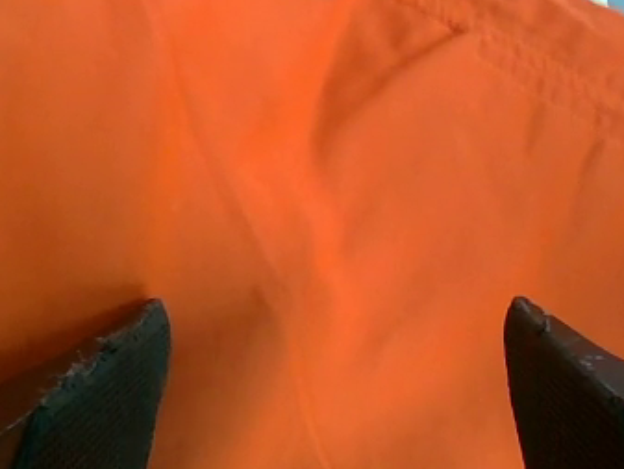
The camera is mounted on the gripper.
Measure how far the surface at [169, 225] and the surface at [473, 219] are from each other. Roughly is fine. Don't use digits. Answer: twelve centimetres
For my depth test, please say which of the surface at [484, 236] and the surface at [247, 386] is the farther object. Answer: the surface at [484, 236]
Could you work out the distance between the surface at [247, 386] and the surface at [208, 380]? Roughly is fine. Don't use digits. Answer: one centimetre
